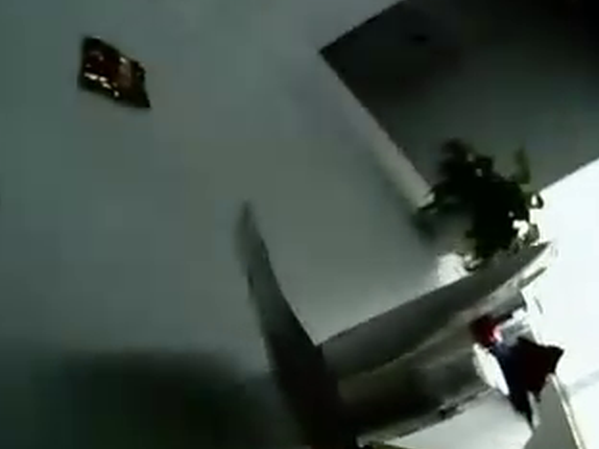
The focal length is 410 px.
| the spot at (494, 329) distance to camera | 9 in. |
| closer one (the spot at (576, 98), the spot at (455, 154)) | The spot at (455, 154). |
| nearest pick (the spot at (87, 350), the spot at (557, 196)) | The spot at (87, 350). |
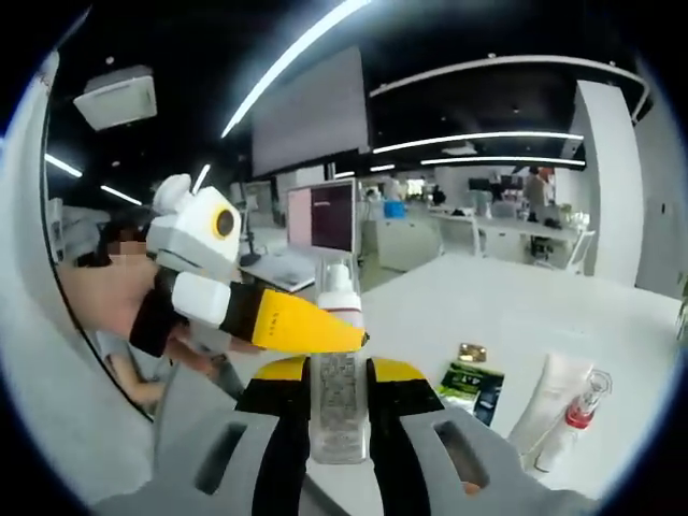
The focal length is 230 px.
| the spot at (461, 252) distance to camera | 77 in. |
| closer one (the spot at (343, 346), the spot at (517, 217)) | The spot at (343, 346). |
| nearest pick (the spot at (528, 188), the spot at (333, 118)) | The spot at (333, 118). |
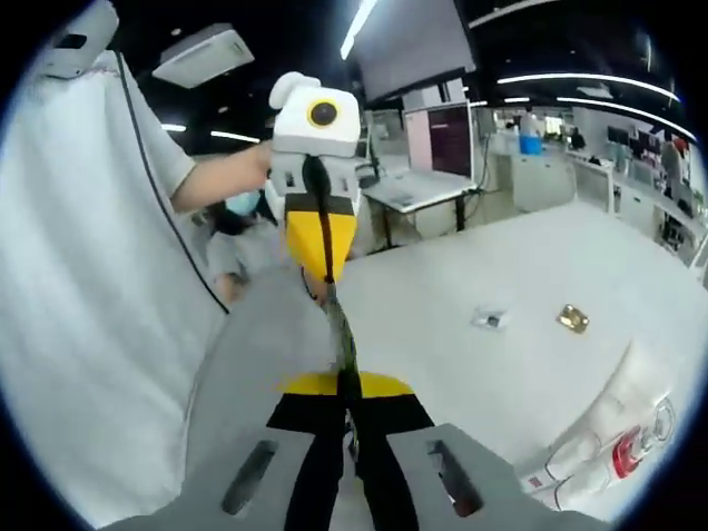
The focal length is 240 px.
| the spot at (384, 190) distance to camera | 28 in. |
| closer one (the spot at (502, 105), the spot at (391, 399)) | The spot at (391, 399). |
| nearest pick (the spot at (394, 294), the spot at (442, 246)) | The spot at (394, 294). |
